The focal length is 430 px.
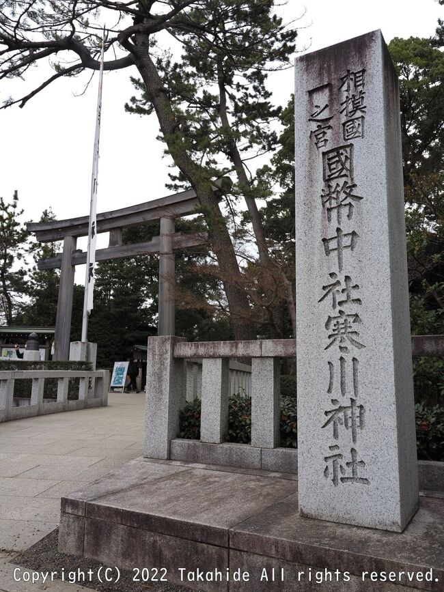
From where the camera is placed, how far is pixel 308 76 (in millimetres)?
3012

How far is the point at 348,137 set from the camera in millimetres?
2809

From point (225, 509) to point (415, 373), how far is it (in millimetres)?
3643

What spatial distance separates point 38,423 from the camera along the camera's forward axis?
7227mm

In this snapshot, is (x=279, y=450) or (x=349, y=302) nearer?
(x=349, y=302)

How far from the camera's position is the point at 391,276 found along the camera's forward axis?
255cm

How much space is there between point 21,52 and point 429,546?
15104 millimetres

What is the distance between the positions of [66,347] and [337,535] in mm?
14386

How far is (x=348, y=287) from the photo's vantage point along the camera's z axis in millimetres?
2672

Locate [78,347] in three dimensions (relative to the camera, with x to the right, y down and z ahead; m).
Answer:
(-3.84, 1.39, 11.65)

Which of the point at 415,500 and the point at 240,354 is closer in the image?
the point at 415,500

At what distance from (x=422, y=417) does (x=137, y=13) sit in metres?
11.7

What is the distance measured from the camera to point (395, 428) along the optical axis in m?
2.41

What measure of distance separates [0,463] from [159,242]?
9869mm

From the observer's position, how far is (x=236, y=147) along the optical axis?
11805 millimetres

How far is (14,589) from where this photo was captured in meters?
2.42

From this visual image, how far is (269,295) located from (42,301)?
21.6m

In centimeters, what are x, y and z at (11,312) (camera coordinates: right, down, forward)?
(-1377, 107, 2838)

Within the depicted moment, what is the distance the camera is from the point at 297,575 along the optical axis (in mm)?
2131

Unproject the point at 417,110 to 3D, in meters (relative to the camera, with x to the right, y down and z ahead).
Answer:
(5.68, -5.41, 12.64)

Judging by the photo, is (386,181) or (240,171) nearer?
(386,181)

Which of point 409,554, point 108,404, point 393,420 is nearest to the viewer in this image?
point 409,554

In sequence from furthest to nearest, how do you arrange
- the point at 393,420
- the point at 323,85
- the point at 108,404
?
the point at 108,404
the point at 323,85
the point at 393,420
